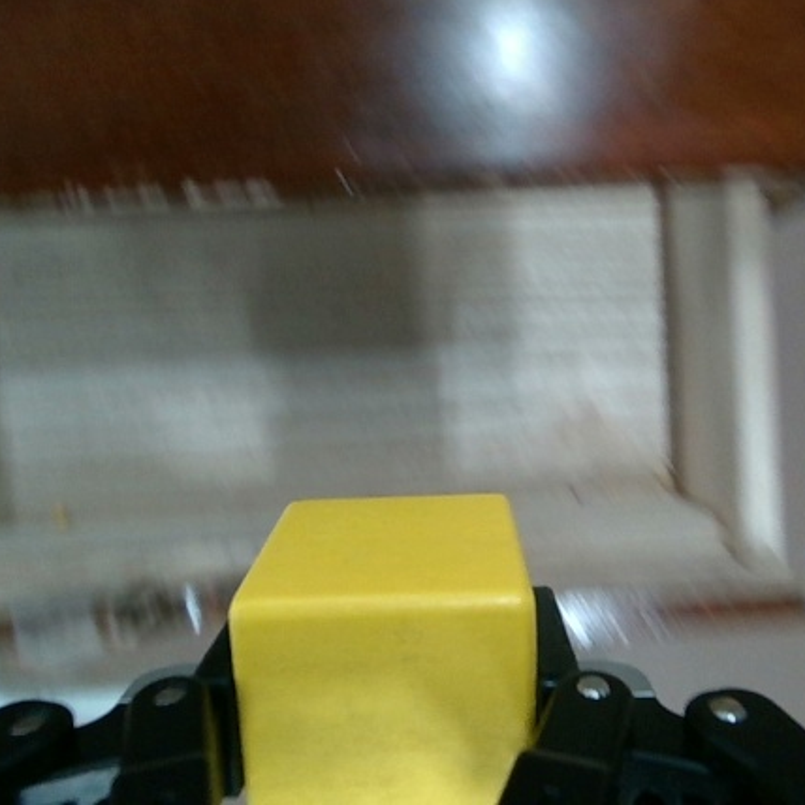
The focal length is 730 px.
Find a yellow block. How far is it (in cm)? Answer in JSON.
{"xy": [380, 615], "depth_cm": 12.0}
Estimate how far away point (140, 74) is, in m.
0.17
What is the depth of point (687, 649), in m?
0.37
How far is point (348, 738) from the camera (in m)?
0.12
